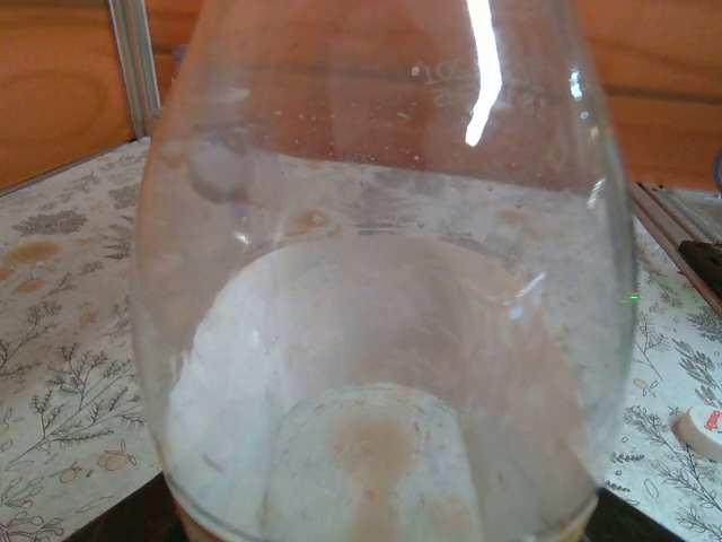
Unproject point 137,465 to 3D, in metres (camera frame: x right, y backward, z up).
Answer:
(-0.111, -0.216, -0.097)

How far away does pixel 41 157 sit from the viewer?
0.57m

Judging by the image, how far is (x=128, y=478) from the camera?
0.21 m

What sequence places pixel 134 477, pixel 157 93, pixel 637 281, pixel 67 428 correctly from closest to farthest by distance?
pixel 134 477, pixel 67 428, pixel 637 281, pixel 157 93

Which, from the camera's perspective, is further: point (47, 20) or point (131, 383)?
point (47, 20)

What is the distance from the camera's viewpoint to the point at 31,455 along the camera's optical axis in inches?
8.53

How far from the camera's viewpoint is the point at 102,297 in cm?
33.1

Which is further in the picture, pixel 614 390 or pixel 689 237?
pixel 689 237

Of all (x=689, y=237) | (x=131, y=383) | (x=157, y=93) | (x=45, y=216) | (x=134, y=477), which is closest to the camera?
(x=134, y=477)

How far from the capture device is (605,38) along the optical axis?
56.1 cm

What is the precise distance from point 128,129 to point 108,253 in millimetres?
426

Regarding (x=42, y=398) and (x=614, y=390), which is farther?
(x=614, y=390)

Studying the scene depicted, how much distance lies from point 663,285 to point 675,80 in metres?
0.34

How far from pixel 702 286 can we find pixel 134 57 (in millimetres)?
789

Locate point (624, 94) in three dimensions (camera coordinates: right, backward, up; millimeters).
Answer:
(355, -588, 238)

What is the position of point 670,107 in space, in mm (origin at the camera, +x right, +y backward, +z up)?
(418, -589, 220)

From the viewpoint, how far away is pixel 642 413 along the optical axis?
0.27 m

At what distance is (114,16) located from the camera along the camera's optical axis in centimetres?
63.7

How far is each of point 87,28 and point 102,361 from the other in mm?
555

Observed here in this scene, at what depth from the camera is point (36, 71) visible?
542 mm

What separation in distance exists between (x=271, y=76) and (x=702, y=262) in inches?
16.95

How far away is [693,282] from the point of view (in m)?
0.41

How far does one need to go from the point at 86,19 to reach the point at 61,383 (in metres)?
0.57
